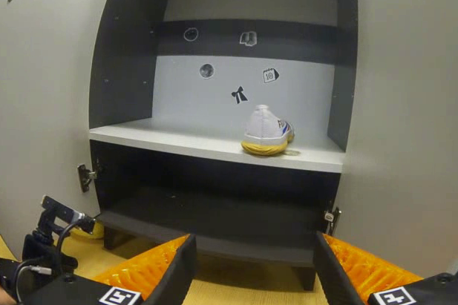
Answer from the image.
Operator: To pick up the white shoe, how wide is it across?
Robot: around 7 centimeters
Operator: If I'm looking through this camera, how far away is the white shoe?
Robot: around 33 centimeters
